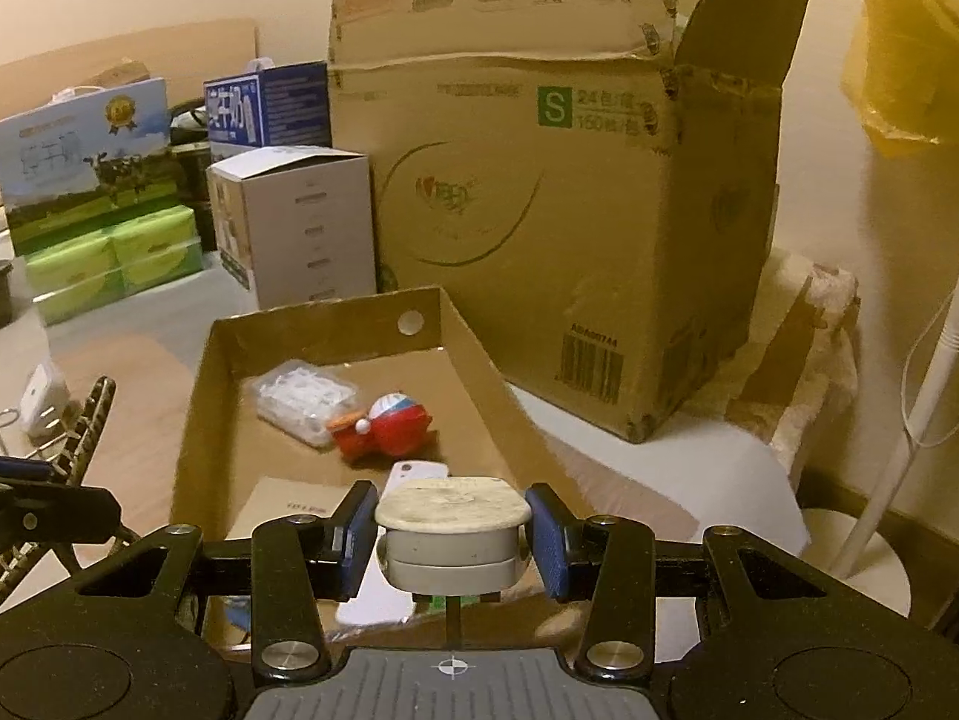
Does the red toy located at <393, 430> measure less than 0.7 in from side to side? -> no
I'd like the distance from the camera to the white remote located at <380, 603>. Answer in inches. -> 10.6 in
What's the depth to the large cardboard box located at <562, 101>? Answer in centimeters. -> 33.3 cm
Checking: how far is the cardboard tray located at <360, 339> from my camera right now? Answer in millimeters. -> 505 mm
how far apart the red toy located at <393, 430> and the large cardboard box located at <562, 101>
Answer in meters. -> 0.247 m
